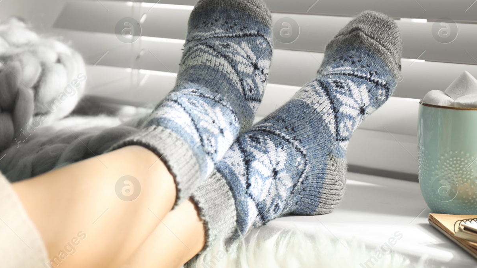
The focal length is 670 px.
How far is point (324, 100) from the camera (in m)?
0.782
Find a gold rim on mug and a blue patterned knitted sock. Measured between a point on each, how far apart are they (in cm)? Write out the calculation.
Gold rim on mug: at (466, 108), depth ≈ 63.9 cm
Blue patterned knitted sock: at (304, 136), depth ≈ 74.5 cm
Difference in the image plane ≈ 14.4 cm
Depth difference = 74.5 − 63.9 = 10.6 cm
Total distance = √(difference in the image plane² + depth difference²) = √(14.4² + 10.6²) = 17.9 cm
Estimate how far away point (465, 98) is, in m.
0.650
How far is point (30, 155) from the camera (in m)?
0.660
